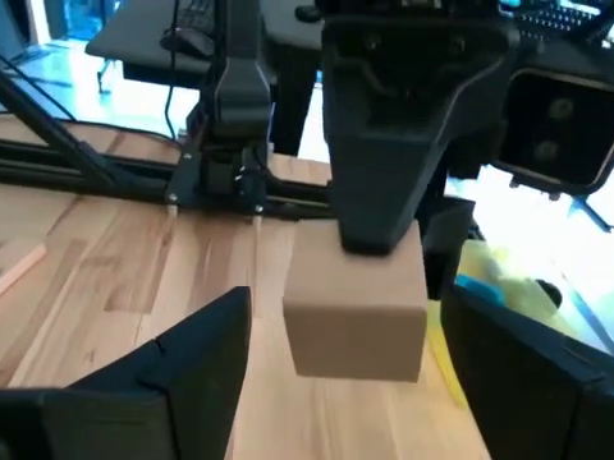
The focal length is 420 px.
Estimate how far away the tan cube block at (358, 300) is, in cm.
9.1
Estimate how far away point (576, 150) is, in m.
0.155
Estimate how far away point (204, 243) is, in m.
0.494
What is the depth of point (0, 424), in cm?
3.6
